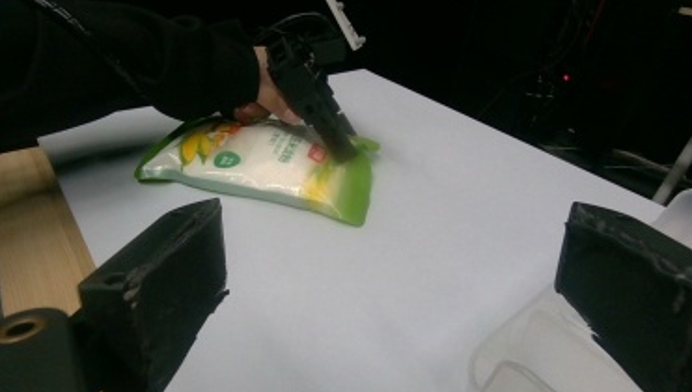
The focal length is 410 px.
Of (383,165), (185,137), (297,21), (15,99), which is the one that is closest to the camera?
(15,99)

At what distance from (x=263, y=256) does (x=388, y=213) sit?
127 millimetres

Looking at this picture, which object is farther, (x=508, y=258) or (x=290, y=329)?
(x=508, y=258)

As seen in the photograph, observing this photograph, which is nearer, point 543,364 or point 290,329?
point 543,364

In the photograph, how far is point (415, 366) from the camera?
0.253 metres

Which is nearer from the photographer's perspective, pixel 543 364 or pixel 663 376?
pixel 663 376

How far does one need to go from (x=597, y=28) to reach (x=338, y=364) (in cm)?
225.3

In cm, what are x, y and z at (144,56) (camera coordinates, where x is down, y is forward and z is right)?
(-11.9, 34.9, -17.2)

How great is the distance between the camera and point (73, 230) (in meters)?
0.360

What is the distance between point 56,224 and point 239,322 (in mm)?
219

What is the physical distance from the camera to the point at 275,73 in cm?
38.5

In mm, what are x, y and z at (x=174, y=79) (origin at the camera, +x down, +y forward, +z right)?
(-103, 362, -152)

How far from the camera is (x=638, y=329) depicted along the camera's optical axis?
72mm

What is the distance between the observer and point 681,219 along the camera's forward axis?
0.948ft

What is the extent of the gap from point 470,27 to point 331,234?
139.8 cm

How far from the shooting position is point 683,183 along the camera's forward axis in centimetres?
175.9

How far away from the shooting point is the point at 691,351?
62 mm

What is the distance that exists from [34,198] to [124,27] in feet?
0.630

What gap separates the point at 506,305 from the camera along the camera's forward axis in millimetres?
301

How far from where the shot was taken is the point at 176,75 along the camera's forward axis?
1.188 feet

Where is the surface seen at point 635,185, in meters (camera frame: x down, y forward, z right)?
(-0.045, 1.746, 1.262)

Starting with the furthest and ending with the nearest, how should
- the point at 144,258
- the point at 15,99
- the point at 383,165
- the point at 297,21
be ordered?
the point at 383,165
the point at 297,21
the point at 15,99
the point at 144,258

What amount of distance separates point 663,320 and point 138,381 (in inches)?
3.40
